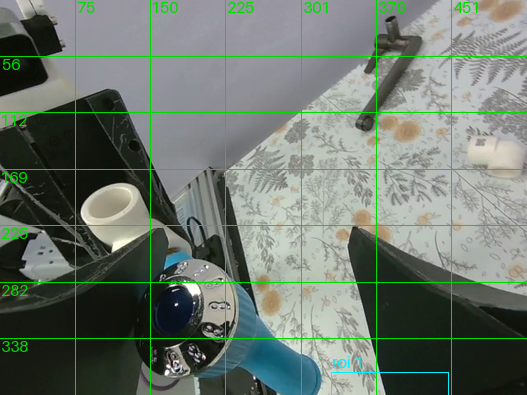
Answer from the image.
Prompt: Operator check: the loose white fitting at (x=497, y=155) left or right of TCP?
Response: right

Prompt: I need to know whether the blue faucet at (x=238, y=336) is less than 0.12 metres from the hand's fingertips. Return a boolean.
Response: True

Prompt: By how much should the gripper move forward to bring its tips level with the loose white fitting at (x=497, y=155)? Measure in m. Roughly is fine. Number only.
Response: 0.20

